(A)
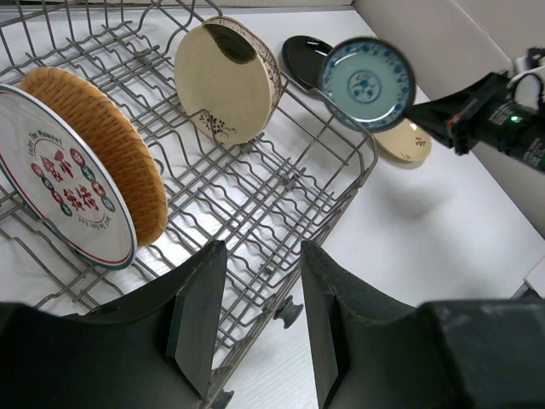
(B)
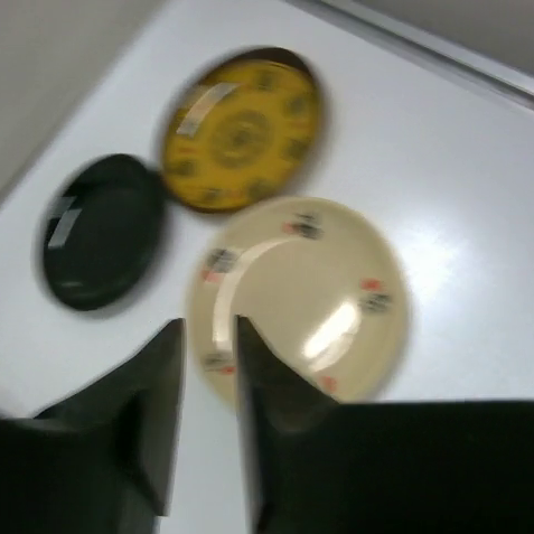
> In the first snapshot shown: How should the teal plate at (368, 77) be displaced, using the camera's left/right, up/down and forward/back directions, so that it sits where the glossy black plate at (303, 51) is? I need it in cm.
left by 8.5 / up by 10.3 / forward by 13.5
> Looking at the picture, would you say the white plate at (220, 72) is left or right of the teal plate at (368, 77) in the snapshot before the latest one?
left
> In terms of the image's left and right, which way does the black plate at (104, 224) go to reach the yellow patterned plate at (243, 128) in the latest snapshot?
right
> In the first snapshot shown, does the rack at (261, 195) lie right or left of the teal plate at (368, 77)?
left
